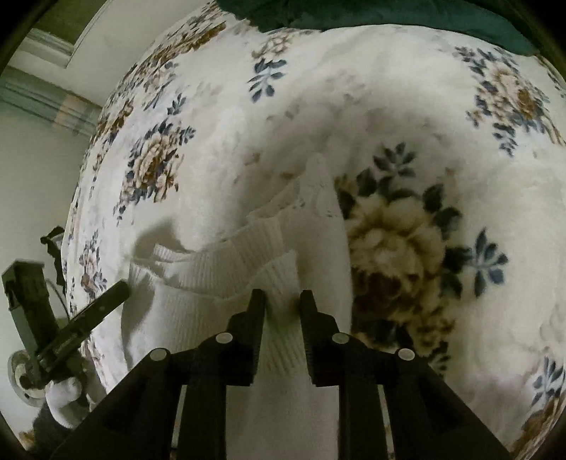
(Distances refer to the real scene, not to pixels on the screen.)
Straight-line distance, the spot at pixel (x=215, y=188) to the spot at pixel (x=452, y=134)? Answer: 0.264m
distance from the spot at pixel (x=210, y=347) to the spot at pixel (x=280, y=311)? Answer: 0.060m
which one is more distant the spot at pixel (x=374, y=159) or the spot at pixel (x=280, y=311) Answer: the spot at pixel (x=374, y=159)
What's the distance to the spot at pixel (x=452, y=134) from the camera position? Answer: 0.146m
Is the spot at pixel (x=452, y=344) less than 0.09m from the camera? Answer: no
